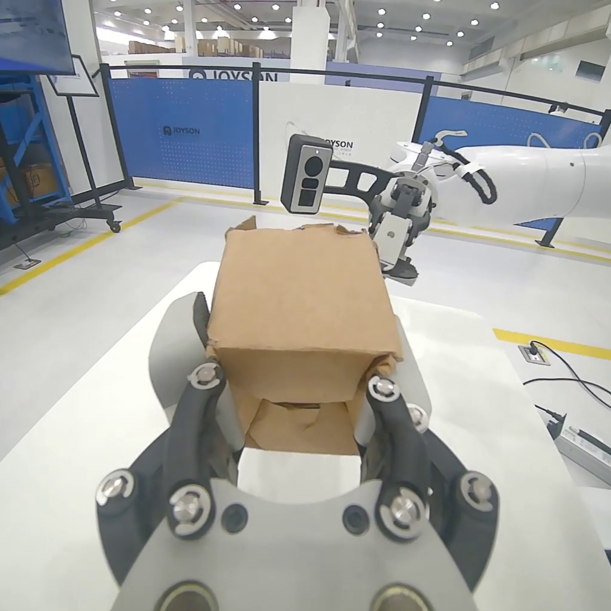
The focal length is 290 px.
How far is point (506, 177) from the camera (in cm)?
29.1
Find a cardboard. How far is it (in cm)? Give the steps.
Pixel: (303, 323)
Edge pixels: (208, 329), (400, 345)
Size in the image = √((400 − 208)² + (345 − 329)²) = 193 px
Real size ≈ 6.7 cm
Distance = focal length × real size ÷ size in the image = 290 × 6.7 ÷ 193 = 10.1 cm
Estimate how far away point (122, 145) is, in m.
2.816
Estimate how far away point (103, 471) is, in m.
0.261
